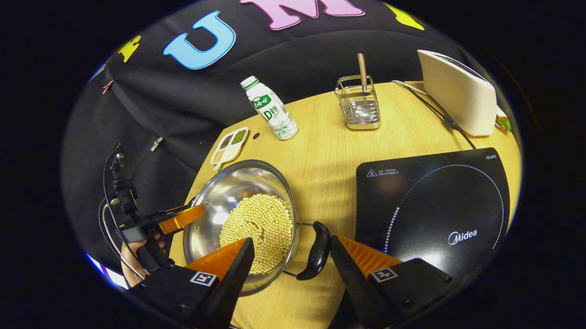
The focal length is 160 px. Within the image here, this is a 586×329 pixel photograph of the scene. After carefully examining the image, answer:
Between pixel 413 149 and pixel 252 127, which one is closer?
pixel 413 149

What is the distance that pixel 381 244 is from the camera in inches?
4.99

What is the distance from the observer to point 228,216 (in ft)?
0.977

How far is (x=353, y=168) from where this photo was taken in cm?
26.5

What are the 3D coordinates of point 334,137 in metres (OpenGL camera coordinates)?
(0.094, 0.069, -0.336)

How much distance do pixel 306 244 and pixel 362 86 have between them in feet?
1.208

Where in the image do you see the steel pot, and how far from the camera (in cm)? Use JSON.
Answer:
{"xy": [240, 212], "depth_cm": 29.0}

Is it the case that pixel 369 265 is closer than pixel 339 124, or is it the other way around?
pixel 369 265

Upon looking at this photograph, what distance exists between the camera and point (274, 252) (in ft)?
0.678

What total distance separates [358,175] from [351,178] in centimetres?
6.1

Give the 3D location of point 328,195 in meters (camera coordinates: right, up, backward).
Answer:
(0.060, -0.060, -0.255)

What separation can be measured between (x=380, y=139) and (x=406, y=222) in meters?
0.202

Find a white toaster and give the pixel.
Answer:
[456, 93]

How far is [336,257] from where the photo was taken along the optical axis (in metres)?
0.112

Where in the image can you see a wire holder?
(359, 106)

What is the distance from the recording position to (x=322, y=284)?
153mm

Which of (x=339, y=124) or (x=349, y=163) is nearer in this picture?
(x=349, y=163)

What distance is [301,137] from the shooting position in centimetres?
39.2

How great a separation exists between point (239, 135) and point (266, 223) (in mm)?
420

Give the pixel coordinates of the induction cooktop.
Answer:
(429, 207)

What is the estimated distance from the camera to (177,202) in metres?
0.823

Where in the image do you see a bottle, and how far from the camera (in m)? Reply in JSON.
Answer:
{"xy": [269, 108], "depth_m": 0.334}
